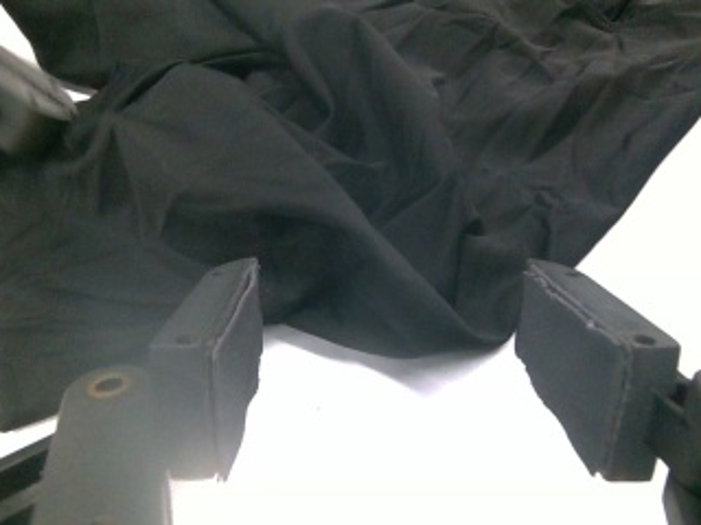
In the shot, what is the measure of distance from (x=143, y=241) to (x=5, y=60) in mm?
83

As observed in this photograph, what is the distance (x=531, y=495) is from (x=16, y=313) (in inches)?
6.25

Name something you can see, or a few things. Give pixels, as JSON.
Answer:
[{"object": "black garment", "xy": [345, 165]}]

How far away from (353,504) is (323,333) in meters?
0.04

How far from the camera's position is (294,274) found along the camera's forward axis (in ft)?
0.44

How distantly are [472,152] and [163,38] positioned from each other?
0.475 ft

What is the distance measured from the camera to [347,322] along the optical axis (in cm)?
13.3

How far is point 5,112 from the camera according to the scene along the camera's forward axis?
164 mm

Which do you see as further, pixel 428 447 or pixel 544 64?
pixel 544 64

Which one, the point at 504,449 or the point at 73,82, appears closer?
the point at 504,449

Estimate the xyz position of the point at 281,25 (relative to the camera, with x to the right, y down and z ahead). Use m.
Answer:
(-0.029, -0.099, 0.196)

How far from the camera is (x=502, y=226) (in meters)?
0.17

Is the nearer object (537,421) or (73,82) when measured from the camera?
(537,421)

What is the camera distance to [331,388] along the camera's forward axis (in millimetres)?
141

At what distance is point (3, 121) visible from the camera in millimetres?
166

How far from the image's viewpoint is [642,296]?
156 millimetres

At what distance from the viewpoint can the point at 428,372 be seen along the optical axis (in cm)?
14.2

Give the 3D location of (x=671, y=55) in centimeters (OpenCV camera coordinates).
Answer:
(14.3, -9.2, 21.1)
